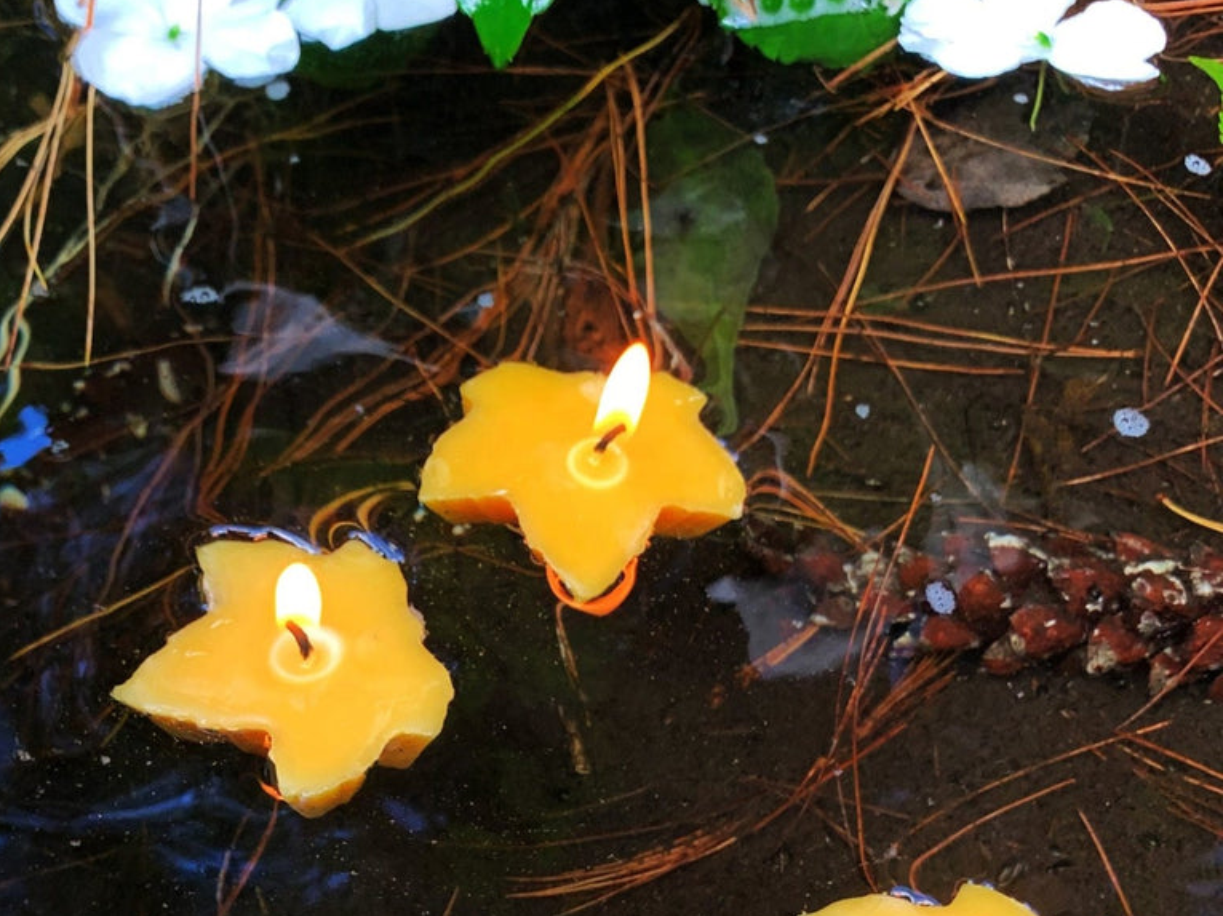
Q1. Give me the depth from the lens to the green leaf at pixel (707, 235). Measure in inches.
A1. 12.6 in

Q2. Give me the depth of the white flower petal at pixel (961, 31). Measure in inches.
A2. 13.0 in

